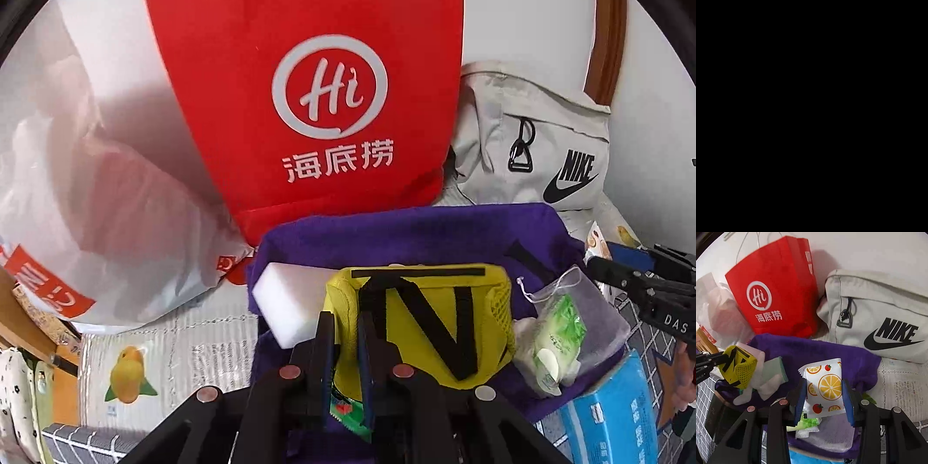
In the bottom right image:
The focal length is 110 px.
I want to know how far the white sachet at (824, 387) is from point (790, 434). 0.114 m
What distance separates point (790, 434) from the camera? 0.136 m
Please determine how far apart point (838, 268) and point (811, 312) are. 0.161 m
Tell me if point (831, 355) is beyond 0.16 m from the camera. Yes
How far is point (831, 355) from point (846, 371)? 0.050 m
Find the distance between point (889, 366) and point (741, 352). 0.314 m
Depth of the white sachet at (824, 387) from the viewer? 0.111 m
